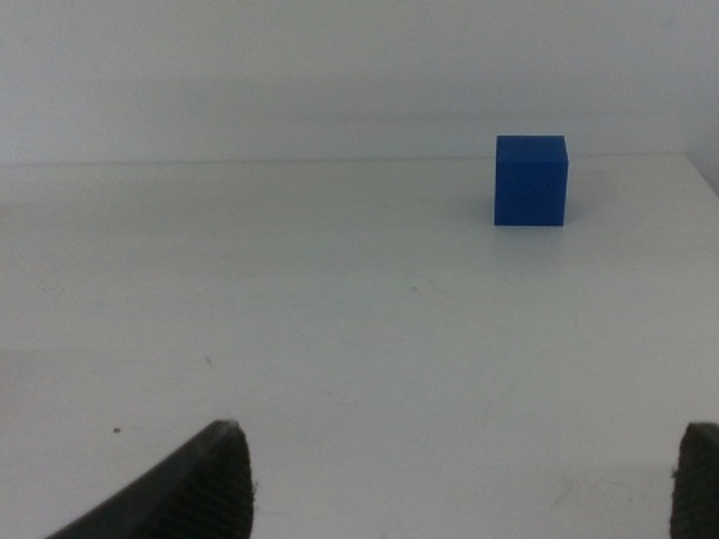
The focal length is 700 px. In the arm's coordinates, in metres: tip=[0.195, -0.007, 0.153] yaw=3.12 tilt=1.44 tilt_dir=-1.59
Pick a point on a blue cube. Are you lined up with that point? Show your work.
Blue cube: pixel (532, 161)
Where the gripper would land, going straight down: below the image
Gap right in the image ~ 0.063 m
Gap up in the image ~ 0.382 m
Image right, in the arm's axes = (cos(yaw), sin(yaw)) = (cos(3.12), sin(3.12)) = (-1.000, 0.022)
Image up, in the arm's axes = (-sin(yaw), cos(yaw)) = (-0.022, -1.000)
Move = gap right * image right + gap up * image up = 0.063 * (-1.000, 0.022) + 0.382 * (-0.022, -1.000) = (-0.071, -0.381) m
Target = tip + move = (0.195, -0.007) + (-0.071, -0.381) = (0.124, -0.388) m
Distance to move = sqrt((-0.071)**2 + (-0.381)**2) = 0.388 m
Lined up (within 0.02 m)? 0.388 >= 0.02, so no
